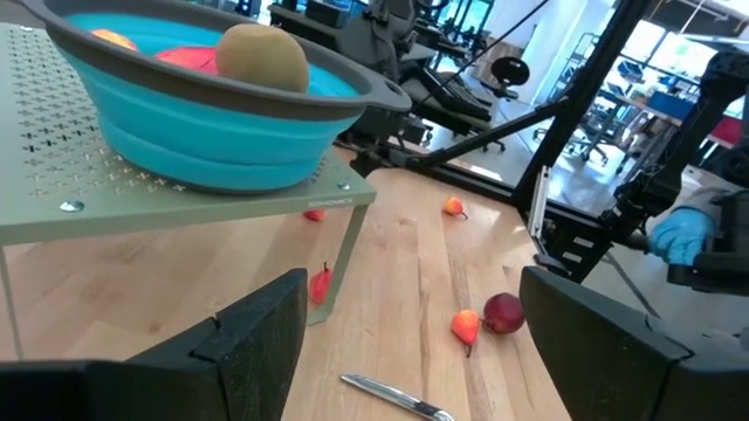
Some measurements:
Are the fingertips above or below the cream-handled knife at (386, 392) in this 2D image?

Above

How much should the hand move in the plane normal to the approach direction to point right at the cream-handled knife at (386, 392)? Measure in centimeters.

Left: 0.3 cm and down: 20.3 cm

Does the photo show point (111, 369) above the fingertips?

No

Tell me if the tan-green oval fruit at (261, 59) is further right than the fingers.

No

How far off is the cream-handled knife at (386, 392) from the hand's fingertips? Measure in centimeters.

Approximately 25.8 cm

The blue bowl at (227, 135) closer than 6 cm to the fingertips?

No

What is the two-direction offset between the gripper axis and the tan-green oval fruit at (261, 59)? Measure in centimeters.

Left: 7.6 cm and up: 6.5 cm

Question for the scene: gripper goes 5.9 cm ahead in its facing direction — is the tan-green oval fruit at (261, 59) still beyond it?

Yes

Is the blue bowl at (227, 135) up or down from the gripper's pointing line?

Up

